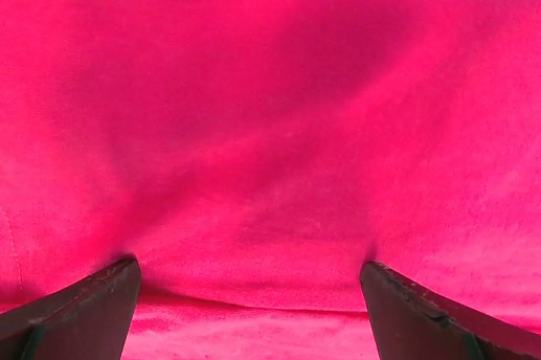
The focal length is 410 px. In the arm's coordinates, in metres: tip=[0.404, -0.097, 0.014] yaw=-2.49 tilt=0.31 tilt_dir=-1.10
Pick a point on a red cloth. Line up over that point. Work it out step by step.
Red cloth: at (262, 128)
Where the gripper would land: (247, 271)
Gap right in the image ≈ 0.003 m
Gap up in the image ≈ 0.057 m
Image right, in the arm's axes = (cos(yaw), sin(yaw)) = (cos(-2.49), sin(-2.49)) = (-0.795, -0.606)
Image up, in the arm's axes = (-sin(yaw), cos(yaw)) = (0.606, -0.795)
Move = gap right × image right + gap up × image up = 0.003 × (-0.795, -0.606) + 0.057 × (0.606, -0.795) = (0.032, -0.047) m
New position = tip + move = (0.404, -0.097) + (0.032, -0.047) = (0.436, -0.144) m
Length of the move = √(0.032² + (-0.047)²) = 0.057 m
Lined up already (within 0.02 m)? 0.057 ≥ 0.02, so no
